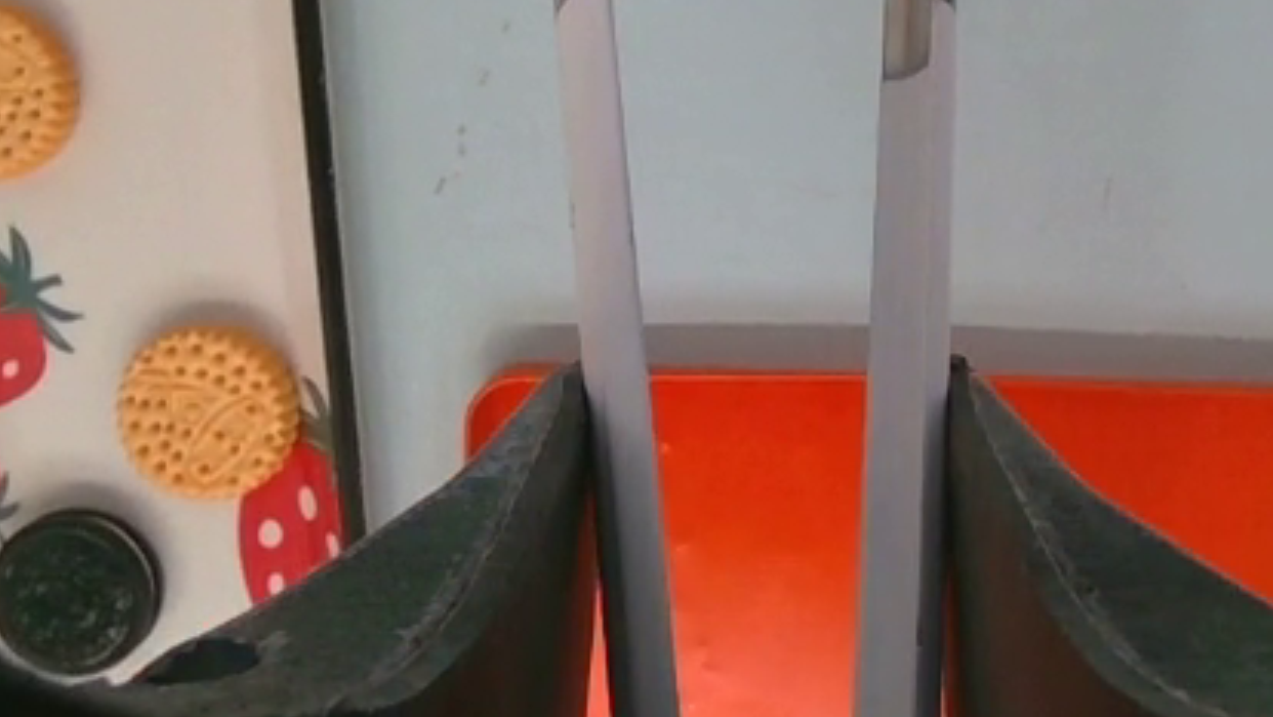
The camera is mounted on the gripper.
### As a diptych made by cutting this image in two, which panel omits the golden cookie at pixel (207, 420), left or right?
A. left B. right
B

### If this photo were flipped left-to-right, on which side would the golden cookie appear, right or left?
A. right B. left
A

